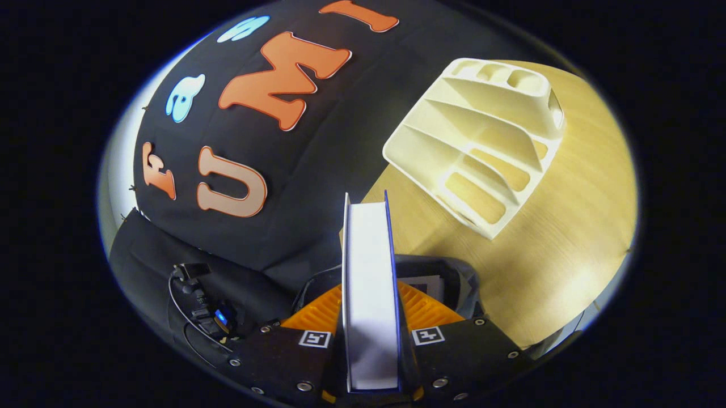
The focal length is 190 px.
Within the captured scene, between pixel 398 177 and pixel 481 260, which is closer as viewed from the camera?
pixel 481 260

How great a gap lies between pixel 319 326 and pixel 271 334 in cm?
3.0

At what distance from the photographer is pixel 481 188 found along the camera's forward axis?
0.320m

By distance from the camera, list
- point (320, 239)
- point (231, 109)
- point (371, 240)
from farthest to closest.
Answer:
point (320, 239), point (231, 109), point (371, 240)

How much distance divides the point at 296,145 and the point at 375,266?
514mm

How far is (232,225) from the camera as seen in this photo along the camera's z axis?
1.964 feet

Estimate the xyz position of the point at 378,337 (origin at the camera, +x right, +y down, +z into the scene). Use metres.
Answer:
(0.009, 0.093, 0.087)

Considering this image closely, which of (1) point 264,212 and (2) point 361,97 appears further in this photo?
(1) point 264,212

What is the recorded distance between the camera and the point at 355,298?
0.351 feet

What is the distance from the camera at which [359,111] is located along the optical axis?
1.588ft

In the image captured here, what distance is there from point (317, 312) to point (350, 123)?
21.85 inches

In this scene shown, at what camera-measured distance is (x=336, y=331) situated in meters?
0.077

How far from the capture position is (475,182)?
33.4cm

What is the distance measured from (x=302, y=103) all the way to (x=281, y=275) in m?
0.817

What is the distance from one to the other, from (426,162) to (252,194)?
22.50 inches

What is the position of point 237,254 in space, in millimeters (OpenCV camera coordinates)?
(-608, 251, 687)

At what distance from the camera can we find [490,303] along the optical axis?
0.217m

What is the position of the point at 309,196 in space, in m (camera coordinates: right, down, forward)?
(-0.198, -0.050, 0.637)

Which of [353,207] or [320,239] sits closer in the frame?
[353,207]

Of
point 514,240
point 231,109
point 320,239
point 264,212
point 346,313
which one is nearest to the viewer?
point 346,313

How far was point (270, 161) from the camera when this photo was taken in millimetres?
508

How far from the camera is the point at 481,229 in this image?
286 mm

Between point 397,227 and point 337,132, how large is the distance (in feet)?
1.221
